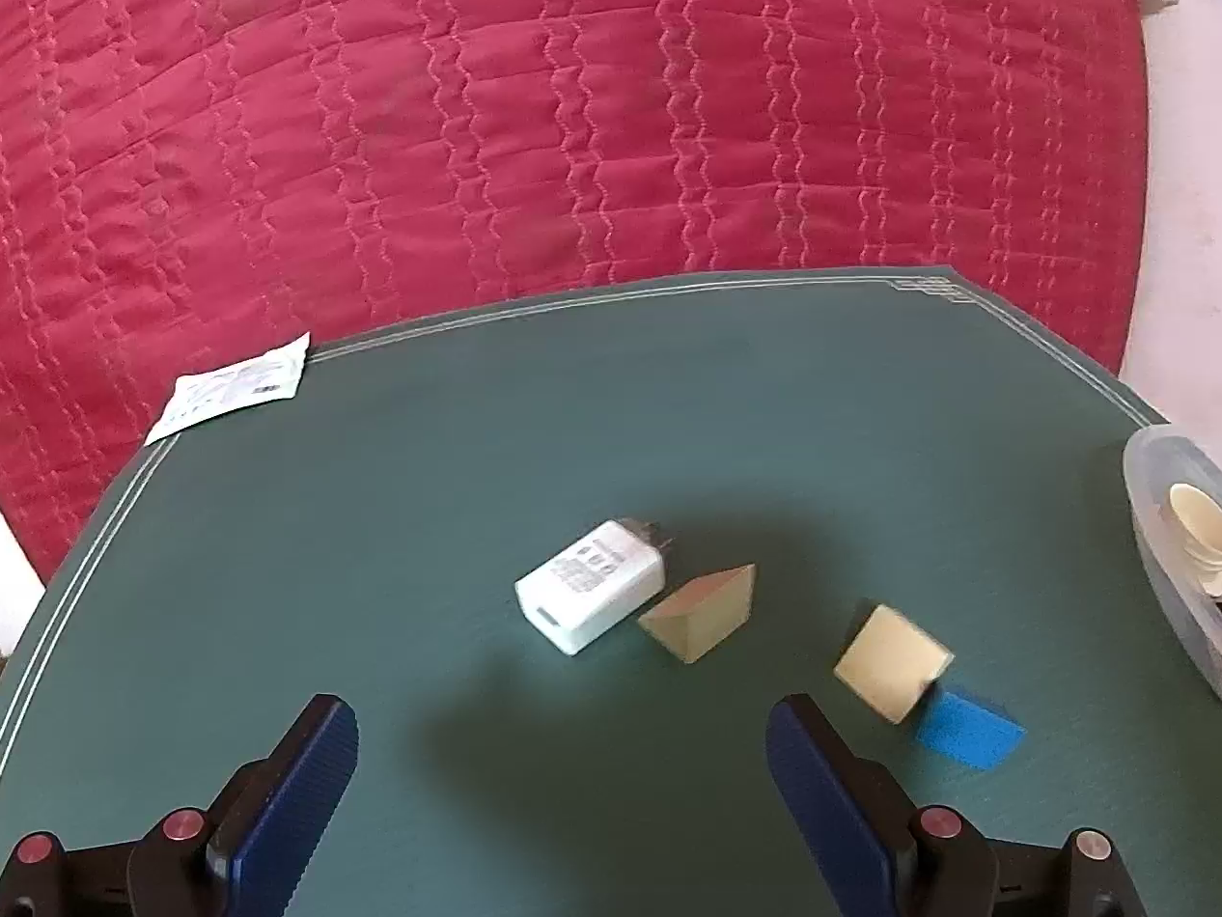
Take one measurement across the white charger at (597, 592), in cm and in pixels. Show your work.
Actual span: about 3.1 cm
Endpoints: (567, 547), (618, 622)
Apparent span = sqrt((618 - 567)^2 + (622 - 547)^2) = 91 px
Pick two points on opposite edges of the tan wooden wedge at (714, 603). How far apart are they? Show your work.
Actual span: about 4.0 cm
Endpoints: (660, 644), (757, 572)
Apparent span = sqrt((757 - 660)^2 + (644 - 572)^2) = 121 px
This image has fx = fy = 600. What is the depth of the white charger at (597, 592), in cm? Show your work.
Distance from the camera = focal length * actual span / apparent span = 600 * 3.1 / 91 = 20.4 cm
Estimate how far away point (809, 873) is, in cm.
13.2
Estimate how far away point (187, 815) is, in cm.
6.8
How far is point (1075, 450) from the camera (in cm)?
24.7
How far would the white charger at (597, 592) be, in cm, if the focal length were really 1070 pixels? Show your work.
Distance from the camera = focal length * actual span / apparent span = 1070 * 3.1 / 91 = 36.5 cm
